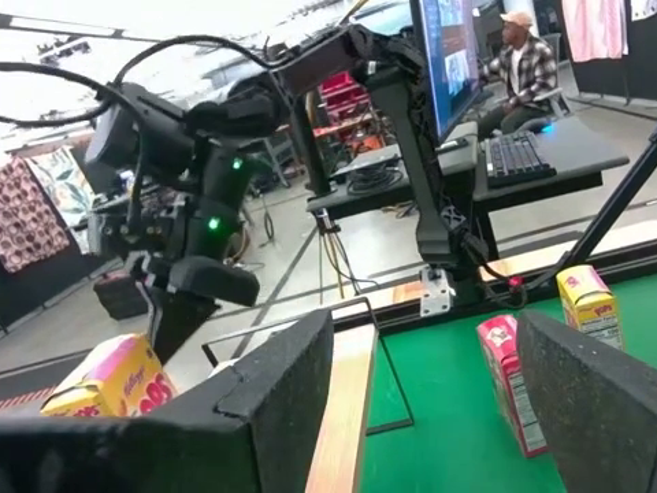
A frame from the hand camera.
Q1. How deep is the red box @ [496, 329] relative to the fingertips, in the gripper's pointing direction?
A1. 11.6in.

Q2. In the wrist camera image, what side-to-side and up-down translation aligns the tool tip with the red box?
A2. 3.9in right; 6.7in down.

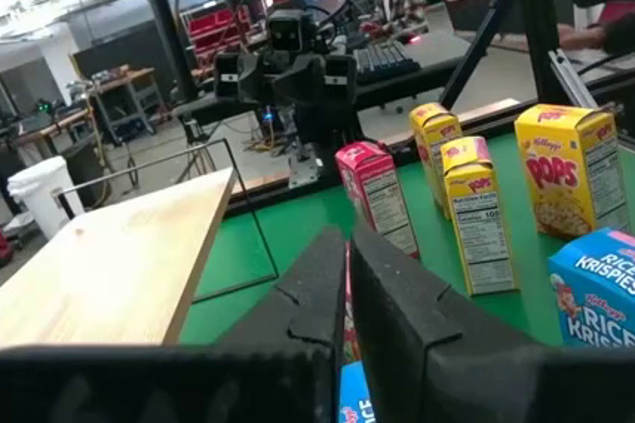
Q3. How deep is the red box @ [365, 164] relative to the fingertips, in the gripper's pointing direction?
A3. 13.9in.

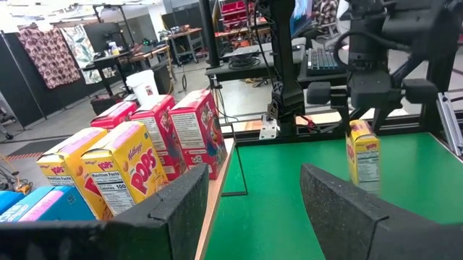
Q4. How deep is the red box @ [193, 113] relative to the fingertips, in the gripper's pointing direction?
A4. 8.0in.

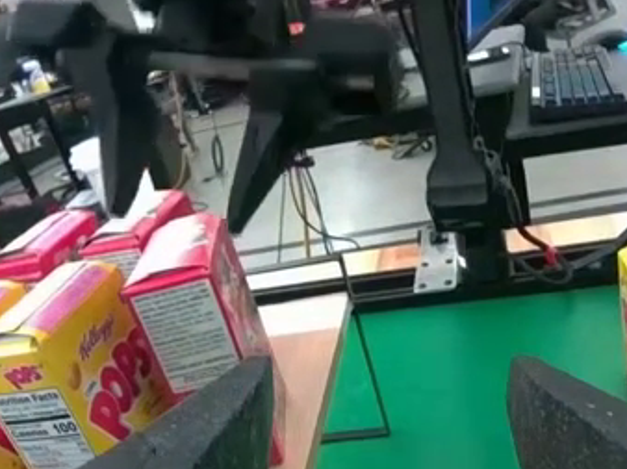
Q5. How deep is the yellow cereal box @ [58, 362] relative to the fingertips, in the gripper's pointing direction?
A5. 4.8in.

